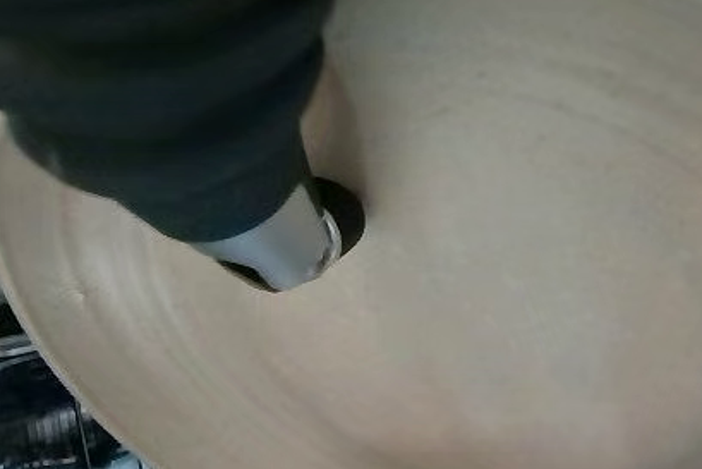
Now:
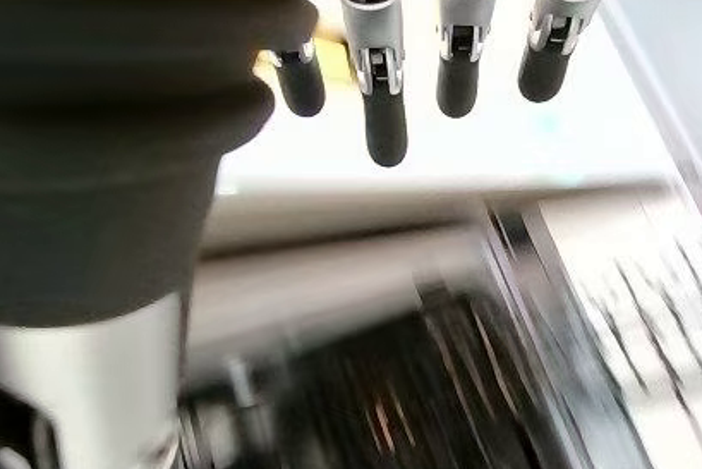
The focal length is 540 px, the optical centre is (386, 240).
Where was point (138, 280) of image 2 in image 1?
on the gripper
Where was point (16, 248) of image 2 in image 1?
on the gripper
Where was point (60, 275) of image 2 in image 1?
on the gripper
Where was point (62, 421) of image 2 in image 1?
on the gripper
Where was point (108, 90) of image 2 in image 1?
on the gripper
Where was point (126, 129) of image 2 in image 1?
on the gripper
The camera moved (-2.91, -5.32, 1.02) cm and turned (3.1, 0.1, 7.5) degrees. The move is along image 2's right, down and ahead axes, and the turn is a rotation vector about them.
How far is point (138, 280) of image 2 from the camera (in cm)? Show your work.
Same point in image 1: it moves with the camera, so can't triangulate
Depth by eye: about 6.1 cm
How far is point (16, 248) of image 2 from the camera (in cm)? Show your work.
Same point in image 1: it moves with the camera, so can't triangulate
Depth by eye: about 5.3 cm
